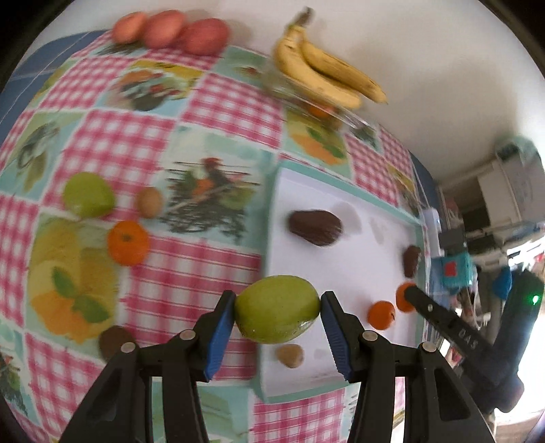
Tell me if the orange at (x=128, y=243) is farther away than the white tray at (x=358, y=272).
no
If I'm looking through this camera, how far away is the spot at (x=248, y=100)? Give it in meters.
It's 0.237 m away.
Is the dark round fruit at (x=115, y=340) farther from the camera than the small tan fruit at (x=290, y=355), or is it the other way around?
The small tan fruit is further away.
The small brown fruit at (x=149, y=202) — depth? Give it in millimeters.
Close to 145 mm.
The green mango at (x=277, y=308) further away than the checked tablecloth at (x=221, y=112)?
no
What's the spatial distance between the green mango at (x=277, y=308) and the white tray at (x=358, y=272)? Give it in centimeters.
The distance is about 18.7 cm.
